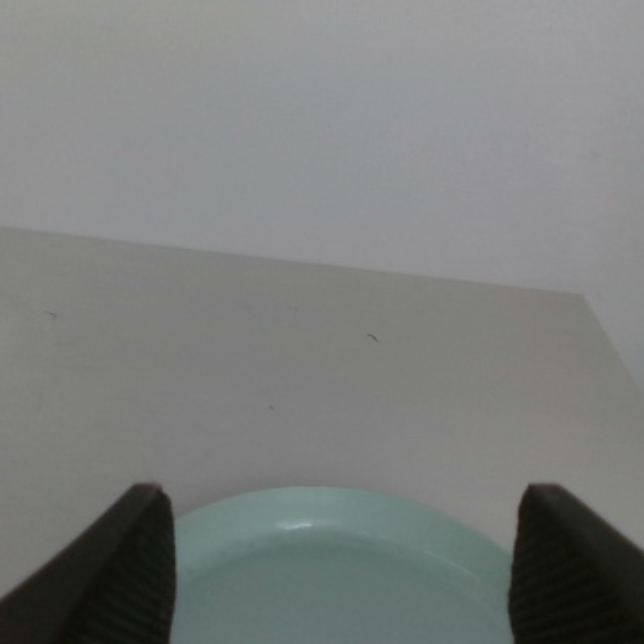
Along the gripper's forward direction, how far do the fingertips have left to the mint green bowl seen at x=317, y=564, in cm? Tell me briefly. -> 18.6cm more.
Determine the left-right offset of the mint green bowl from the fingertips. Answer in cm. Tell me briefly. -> Just about 0.3cm to the left.
